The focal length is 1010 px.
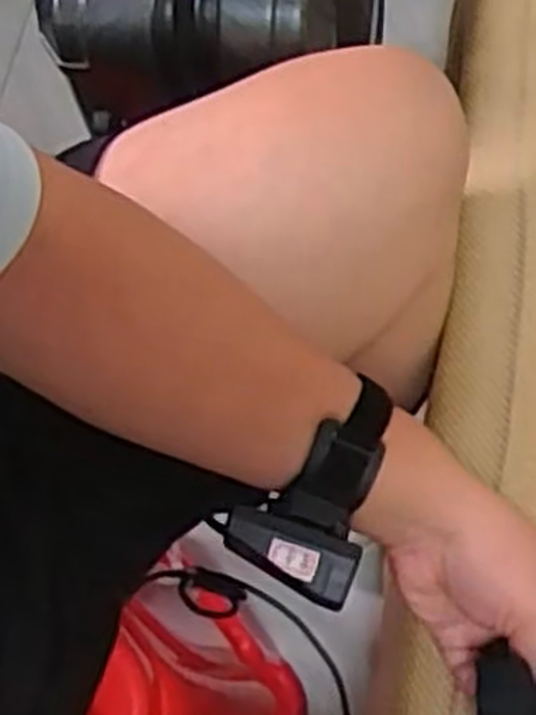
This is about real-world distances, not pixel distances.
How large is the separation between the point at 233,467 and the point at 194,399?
0.045m

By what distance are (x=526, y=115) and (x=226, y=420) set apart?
379mm

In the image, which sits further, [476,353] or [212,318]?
[476,353]

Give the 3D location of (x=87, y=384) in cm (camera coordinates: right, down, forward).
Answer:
(-8.5, 1.2, 49.0)

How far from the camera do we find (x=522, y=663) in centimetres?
51.0

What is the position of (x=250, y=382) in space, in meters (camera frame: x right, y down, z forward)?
(-0.008, 0.012, 0.491)

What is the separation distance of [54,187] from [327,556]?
22.2 centimetres

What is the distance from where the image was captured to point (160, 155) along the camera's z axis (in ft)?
1.811

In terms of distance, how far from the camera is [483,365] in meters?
0.677

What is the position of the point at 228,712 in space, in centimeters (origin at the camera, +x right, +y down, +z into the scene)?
(-2.9, 26.9, 80.5)

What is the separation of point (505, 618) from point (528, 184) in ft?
1.072

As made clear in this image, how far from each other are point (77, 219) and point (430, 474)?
0.217m

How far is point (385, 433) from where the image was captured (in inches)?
20.16

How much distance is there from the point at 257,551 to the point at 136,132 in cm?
23.5

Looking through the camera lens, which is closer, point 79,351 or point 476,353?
point 79,351

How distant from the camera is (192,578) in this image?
2.581 feet

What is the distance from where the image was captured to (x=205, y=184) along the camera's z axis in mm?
547

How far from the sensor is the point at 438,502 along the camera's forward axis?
52.0cm

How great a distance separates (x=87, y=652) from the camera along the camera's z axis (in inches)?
22.38

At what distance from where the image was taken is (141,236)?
18.79 inches
